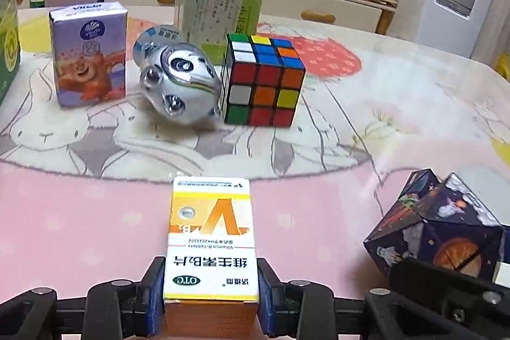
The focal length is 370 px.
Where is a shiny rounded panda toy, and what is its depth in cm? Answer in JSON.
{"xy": [182, 88], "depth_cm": 20.9}
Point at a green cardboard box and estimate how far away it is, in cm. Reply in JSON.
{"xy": [219, 9], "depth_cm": 26.8}
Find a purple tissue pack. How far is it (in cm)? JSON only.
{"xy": [89, 56], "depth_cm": 21.9}
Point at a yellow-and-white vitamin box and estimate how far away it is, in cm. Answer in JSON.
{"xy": [210, 241], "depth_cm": 13.5}
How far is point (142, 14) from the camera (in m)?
0.401
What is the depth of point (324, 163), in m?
0.232
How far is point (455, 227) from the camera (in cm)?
12.8
